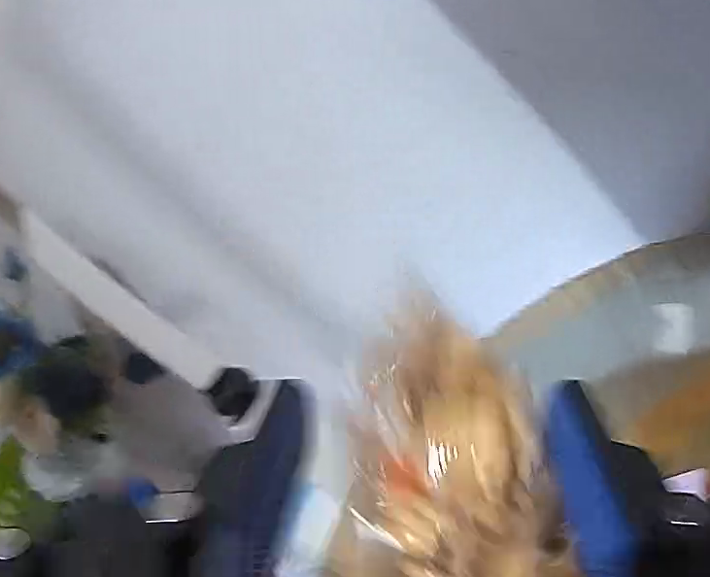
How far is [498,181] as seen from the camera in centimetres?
33.6

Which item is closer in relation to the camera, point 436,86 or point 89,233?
point 436,86

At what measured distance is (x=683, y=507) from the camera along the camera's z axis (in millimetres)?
72

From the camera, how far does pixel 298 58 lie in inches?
12.41

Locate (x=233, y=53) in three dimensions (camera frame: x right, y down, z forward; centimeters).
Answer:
(-7.3, -13.4, 32.1)

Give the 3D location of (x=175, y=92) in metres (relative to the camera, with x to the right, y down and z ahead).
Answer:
(-0.114, -0.119, 0.344)

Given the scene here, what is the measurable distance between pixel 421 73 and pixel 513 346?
153mm

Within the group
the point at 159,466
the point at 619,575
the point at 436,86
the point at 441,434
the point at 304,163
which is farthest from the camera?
the point at 159,466

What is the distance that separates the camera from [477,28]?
0.282 metres

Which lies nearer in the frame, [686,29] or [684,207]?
[686,29]

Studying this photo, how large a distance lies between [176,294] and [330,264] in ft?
0.450

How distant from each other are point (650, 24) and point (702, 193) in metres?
0.112

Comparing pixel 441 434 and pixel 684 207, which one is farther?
pixel 684 207

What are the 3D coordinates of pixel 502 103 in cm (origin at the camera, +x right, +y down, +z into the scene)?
(8.0, -10.1, 30.6)

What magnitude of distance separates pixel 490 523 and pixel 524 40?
25.5 centimetres

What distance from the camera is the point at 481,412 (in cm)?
10.8

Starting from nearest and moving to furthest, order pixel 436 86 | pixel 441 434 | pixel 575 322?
pixel 441 434, pixel 575 322, pixel 436 86

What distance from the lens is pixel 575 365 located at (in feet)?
0.855

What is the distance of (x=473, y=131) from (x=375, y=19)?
0.274 ft

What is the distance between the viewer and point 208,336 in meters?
0.476

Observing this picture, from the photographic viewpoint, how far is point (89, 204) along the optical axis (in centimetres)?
41.7

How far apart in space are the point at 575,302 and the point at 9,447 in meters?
0.693

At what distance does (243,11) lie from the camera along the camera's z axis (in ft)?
0.994
